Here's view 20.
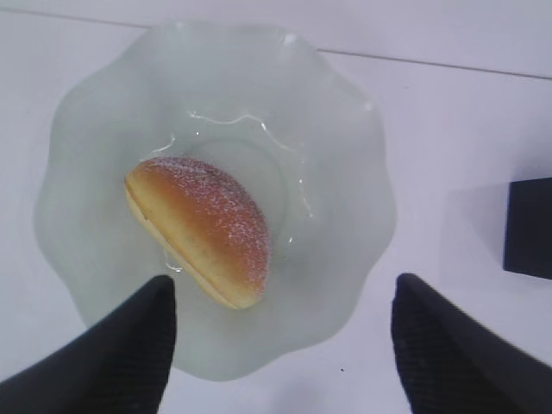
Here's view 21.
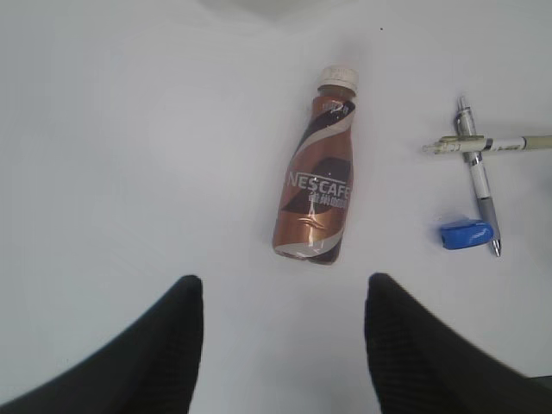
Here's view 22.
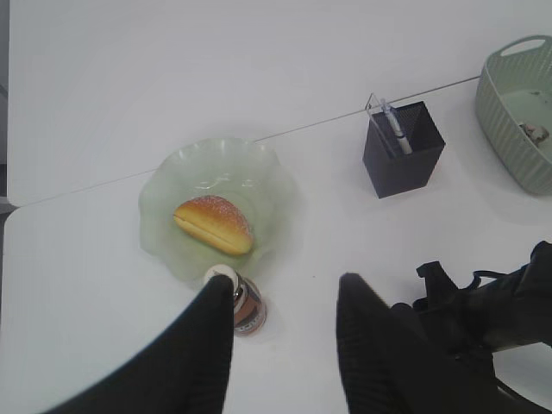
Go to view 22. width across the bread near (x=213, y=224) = 0.062 m.
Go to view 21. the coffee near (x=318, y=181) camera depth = 0.337 m.
